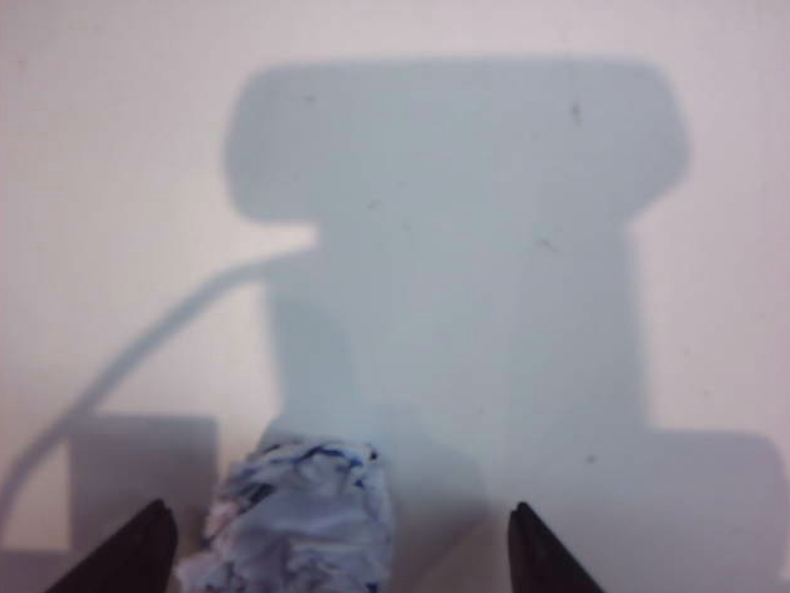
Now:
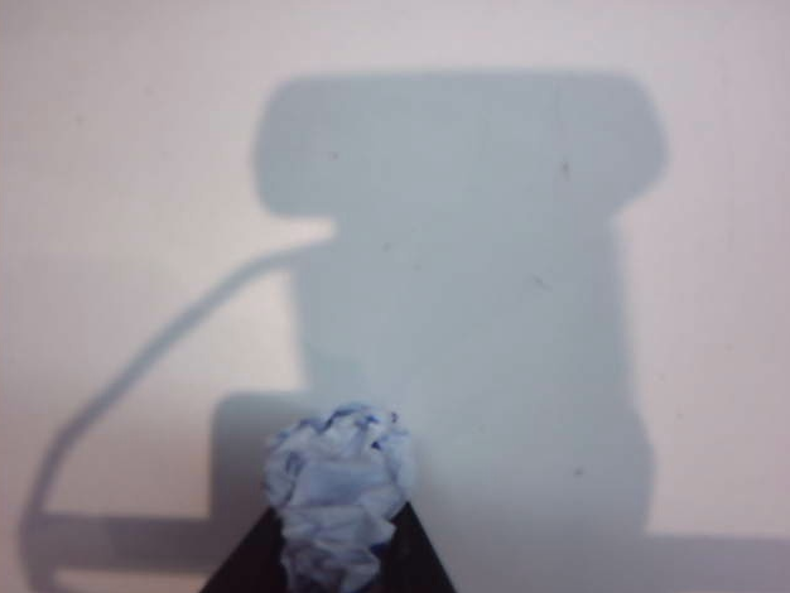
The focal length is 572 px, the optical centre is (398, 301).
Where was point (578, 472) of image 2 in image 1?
[590, 460]
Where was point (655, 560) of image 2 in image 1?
[677, 559]
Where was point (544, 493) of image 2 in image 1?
[552, 484]
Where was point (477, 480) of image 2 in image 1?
[476, 469]
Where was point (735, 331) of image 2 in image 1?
[768, 298]
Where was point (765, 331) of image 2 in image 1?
out of view
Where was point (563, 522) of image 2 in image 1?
[573, 517]
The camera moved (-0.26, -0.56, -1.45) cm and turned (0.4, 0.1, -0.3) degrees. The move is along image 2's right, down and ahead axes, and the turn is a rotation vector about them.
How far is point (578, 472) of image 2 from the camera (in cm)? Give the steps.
In image 1: (590, 460)
Lens distortion: small
Without the rotation = (590, 460) rotated by (-0.4, -0.1, 0.3) degrees = (588, 465)
Disparity in x = 588 − 578 = 10 px
Pixels from centre = 588 − 398 = 190 px
Depth = (focal length × move right − pixels from centre × move ahead) ÷ disparity = (572 × (-0.26) − 190 × (-1.45)) ÷ 10 = (-148.72 − (-275.5)) ÷ 10 = 126.78 ÷ 10 = 12.7 cm
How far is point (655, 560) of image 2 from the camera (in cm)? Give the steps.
In image 1: (677, 559)
Lens distortion: small
Without the rotation = (677, 559) rotated by (-0.4, -0.1, 0.3) degrees = (675, 565)
Disparity in x = 675 − 655 = 20 px
Pixels from centre = 675 − 398 = 277 px
Depth = (focal length × move right − pixels from centre × move ahead) ÷ disparity = (572 × (-0.26) − 277 × (-1.45)) ÷ 20 = (-148.72 − (-401.65)) ÷ 20 = 252.93 ÷ 20 = 12.6 cm
